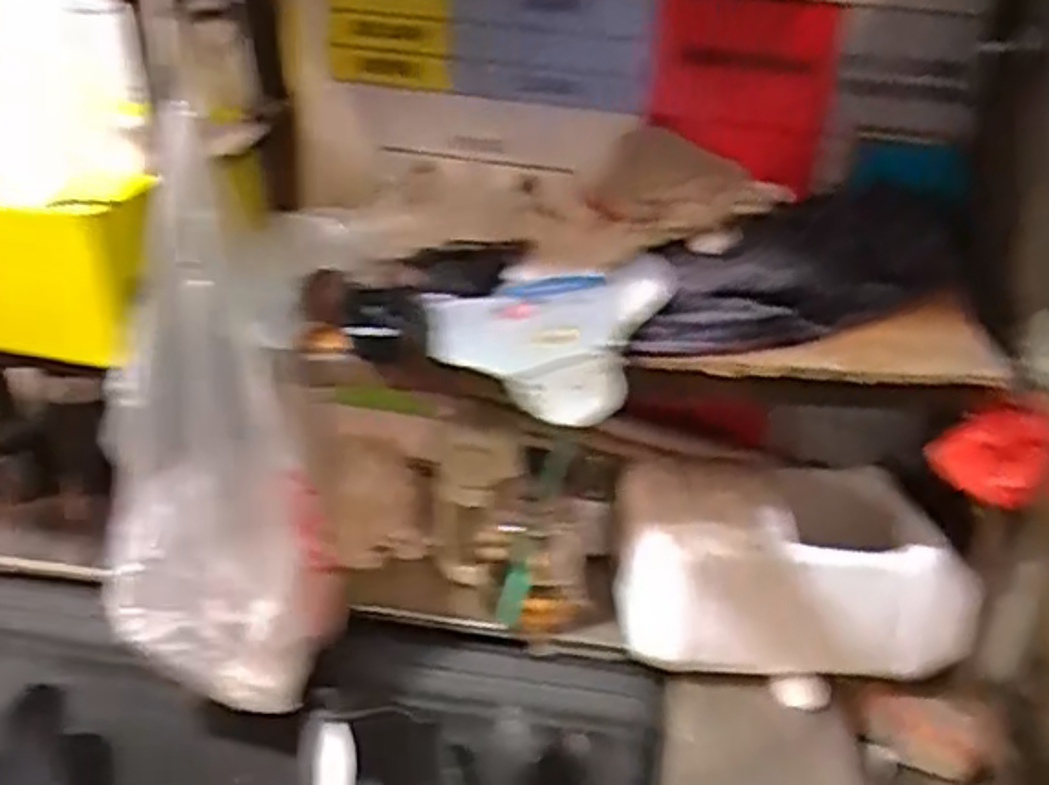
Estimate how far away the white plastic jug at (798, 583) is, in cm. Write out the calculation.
Edge pixels: (615, 572), (983, 587)
True size ≈ 29.9 cm
Size in the image = sqrt((983 - 615)^2 + (587 - 572)^2) = 368 px
Focal length ≈ 1050 px
Distance from the camera = focal length * true size / size in the image = 1050 * 29.9 / 368 = 85.3 cm
